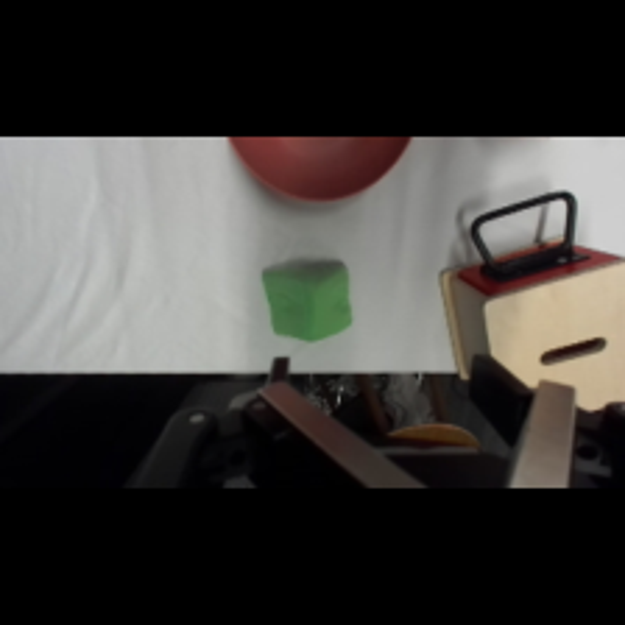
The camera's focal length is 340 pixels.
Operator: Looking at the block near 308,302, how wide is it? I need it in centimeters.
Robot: 8.9 cm
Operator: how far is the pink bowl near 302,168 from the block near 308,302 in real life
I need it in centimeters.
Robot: 13.7 cm
